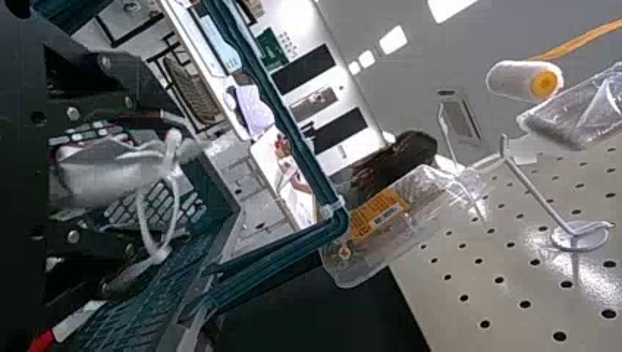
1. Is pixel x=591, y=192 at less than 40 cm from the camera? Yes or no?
Yes
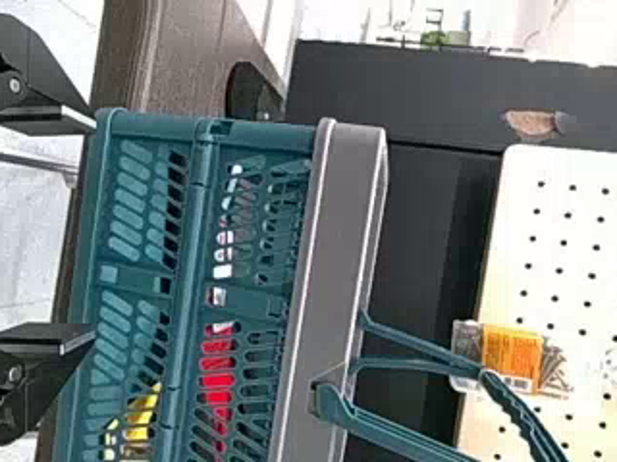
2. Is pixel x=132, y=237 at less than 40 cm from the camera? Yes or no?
Yes
